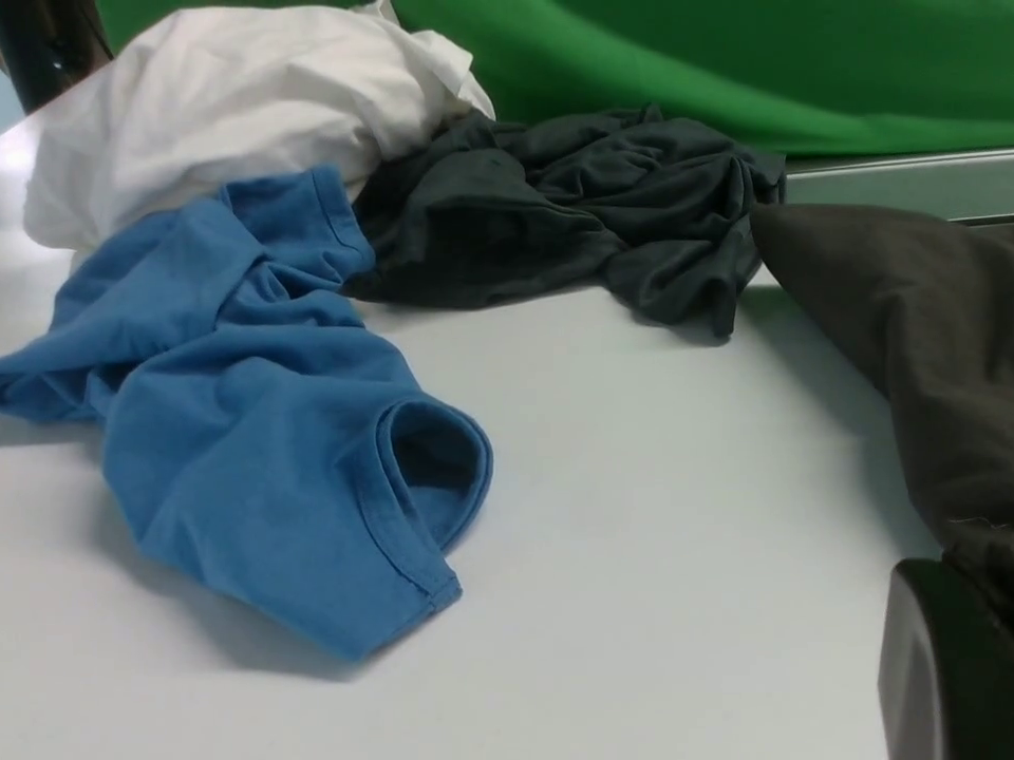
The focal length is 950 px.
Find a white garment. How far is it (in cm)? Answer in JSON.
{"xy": [235, 101], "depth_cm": 48.4}
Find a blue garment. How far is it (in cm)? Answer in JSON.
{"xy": [255, 423], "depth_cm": 34.5}
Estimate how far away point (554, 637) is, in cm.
31.9
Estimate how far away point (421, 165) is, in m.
0.529
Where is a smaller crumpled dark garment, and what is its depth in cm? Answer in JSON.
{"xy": [573, 222], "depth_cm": 50.6}
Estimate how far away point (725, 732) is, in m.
0.283
